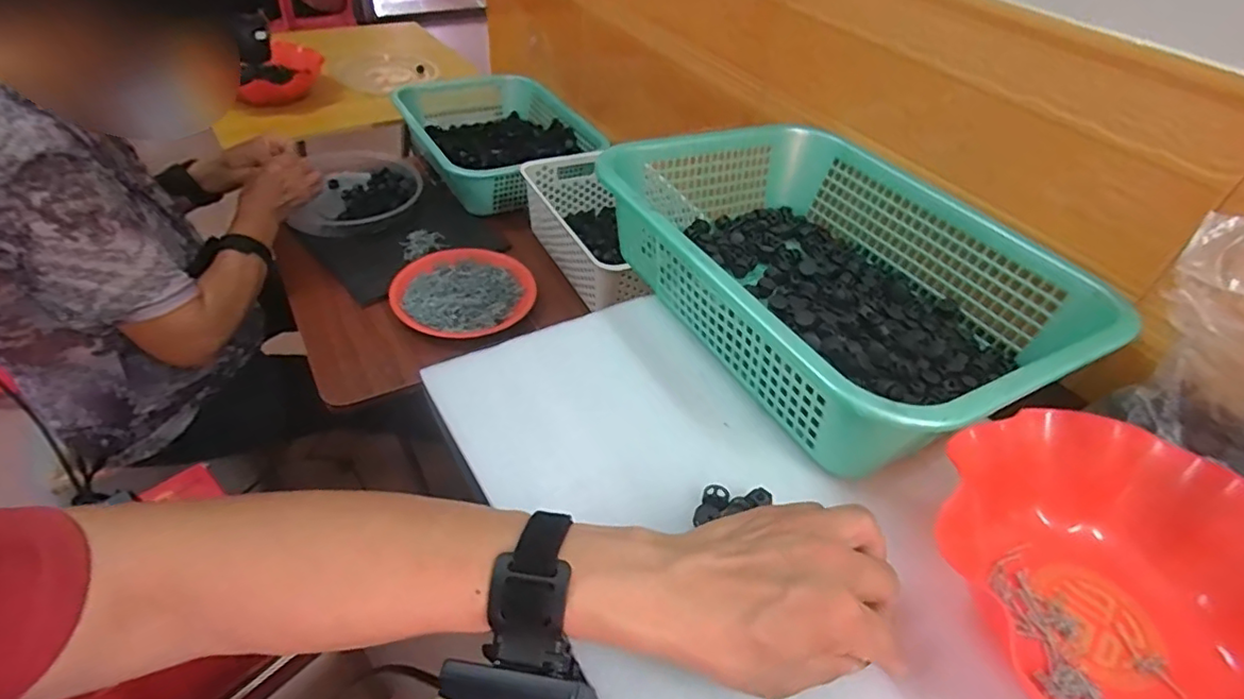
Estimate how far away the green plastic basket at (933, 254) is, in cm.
53.0
